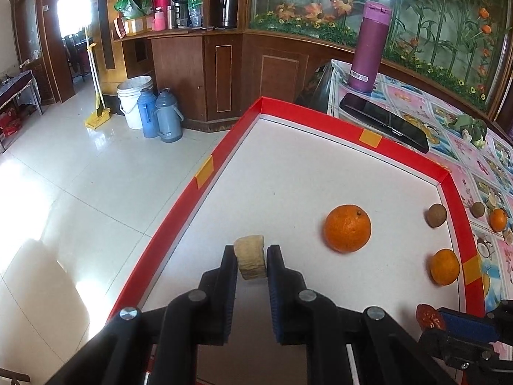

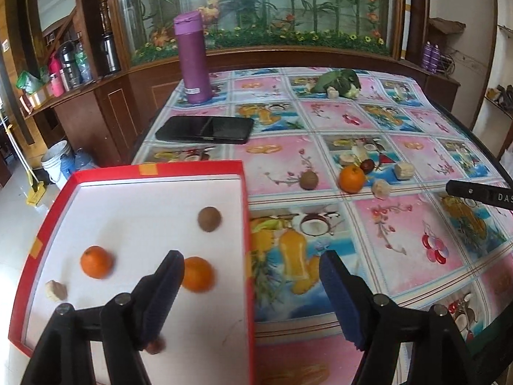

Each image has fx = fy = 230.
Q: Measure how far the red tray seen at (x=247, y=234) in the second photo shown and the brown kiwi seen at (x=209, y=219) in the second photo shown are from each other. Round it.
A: ~5 cm.
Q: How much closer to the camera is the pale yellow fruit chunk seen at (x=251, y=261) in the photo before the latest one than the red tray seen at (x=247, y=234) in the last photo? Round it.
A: 9 cm.
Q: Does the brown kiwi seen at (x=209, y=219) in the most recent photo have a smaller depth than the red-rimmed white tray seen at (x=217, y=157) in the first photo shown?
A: No.
